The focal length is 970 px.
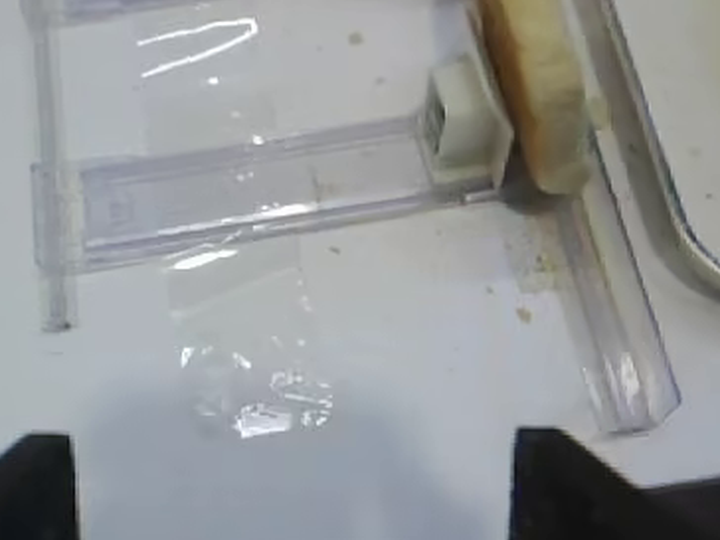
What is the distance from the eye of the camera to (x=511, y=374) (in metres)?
0.304

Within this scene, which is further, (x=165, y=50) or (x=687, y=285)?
(x=165, y=50)

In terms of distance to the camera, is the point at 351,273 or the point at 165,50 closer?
the point at 351,273

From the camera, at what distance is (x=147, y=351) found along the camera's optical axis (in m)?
0.305

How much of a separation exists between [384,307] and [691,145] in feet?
0.384

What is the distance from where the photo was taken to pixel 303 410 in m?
0.298

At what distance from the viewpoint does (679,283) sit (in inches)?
12.48

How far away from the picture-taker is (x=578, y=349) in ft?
1.010

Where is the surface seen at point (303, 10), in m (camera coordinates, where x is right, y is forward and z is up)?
(-0.021, 0.357, 0.095)

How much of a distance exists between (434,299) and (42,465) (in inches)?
8.61

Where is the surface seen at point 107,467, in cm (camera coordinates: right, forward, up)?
(-7.7, 29.0, -6.0)

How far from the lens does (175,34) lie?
13.87 inches

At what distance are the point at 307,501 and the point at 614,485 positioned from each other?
0.196 meters

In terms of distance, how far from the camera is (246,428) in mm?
296

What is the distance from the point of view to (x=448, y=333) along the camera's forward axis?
30.9 centimetres

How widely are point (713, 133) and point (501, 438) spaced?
0.128 metres

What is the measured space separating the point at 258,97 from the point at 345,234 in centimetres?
6.2

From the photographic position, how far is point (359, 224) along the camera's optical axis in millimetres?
324

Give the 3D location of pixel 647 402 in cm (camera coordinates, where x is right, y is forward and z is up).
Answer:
(8.6, 30.0, -4.0)
